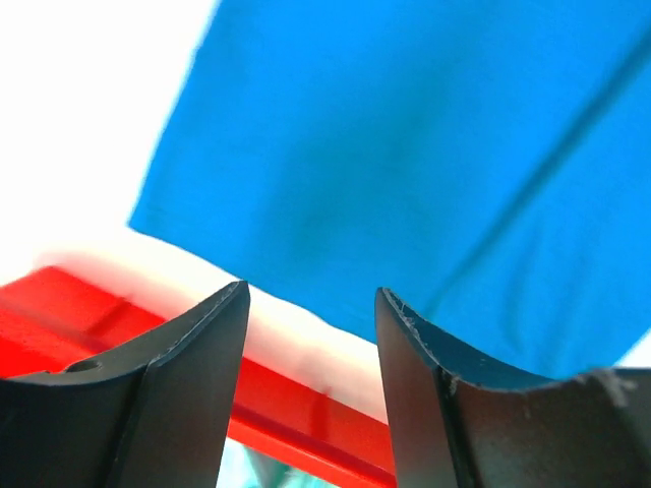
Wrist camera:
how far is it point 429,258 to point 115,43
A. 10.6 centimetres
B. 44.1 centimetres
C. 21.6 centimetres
C.
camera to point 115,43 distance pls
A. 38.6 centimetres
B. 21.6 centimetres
B.
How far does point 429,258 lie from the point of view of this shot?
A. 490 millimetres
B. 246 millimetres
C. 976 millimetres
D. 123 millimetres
B.
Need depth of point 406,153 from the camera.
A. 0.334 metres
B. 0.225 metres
B.
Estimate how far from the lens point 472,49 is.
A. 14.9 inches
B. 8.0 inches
B.
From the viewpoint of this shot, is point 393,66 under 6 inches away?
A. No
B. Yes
A.
